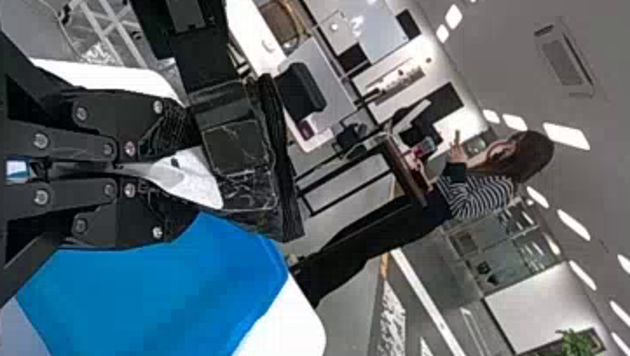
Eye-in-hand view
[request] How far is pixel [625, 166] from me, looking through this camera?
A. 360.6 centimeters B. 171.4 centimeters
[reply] A
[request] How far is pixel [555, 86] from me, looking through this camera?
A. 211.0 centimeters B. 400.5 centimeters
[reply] B
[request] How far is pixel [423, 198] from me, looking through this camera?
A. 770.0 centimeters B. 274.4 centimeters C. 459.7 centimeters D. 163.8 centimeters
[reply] D
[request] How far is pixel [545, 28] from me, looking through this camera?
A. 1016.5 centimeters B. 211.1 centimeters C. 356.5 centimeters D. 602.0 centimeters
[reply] C
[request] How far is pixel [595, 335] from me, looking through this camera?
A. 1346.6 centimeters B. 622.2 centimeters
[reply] B
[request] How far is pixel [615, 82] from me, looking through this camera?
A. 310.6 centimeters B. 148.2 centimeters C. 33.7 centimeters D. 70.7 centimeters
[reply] A
